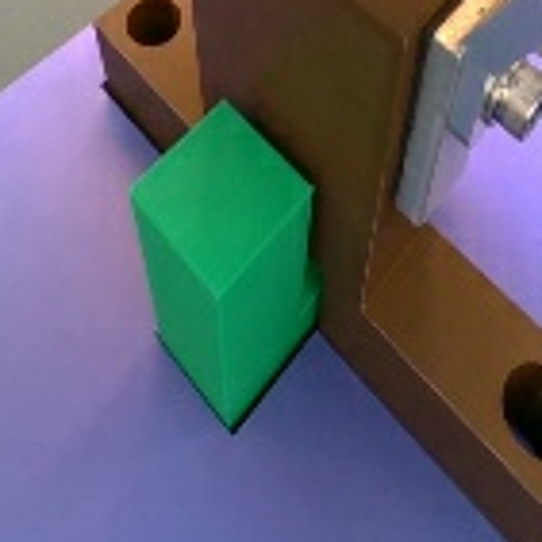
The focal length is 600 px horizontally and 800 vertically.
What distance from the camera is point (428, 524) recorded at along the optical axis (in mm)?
161

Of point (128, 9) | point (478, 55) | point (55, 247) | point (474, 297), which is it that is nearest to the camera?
point (478, 55)

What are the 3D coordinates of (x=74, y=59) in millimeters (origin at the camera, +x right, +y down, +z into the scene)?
(-75, -60, 226)

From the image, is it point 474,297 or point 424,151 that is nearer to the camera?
point 424,151

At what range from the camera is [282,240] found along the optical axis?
0.137 meters

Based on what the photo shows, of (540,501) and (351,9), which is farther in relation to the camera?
(540,501)

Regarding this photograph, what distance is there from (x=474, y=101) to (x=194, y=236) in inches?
2.41

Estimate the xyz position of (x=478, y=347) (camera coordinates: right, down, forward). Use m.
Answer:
(0.056, 0.015, 0.163)

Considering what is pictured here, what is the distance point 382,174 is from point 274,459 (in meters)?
0.070

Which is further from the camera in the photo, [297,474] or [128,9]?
[128,9]

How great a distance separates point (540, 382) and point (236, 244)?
0.093 metres

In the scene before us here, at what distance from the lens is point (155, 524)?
0.160m

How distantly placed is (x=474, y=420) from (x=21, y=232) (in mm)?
143

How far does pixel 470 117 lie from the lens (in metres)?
0.113

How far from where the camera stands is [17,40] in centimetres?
30.5

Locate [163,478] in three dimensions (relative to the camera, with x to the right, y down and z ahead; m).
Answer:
(-0.029, 0.041, 0.165)

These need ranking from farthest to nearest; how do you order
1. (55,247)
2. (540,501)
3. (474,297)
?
(55,247) → (474,297) → (540,501)

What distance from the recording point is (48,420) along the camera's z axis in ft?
0.557

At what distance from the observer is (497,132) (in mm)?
216

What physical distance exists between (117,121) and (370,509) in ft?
0.425

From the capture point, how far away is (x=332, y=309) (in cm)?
17.5

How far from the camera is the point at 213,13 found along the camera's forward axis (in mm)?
148
